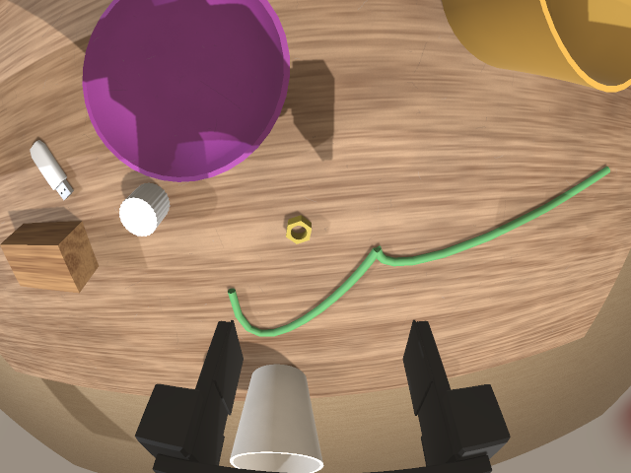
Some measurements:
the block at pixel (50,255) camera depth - 178 mm.
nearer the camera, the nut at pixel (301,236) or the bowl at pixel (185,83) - The bowl.
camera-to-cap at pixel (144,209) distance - 177 mm.
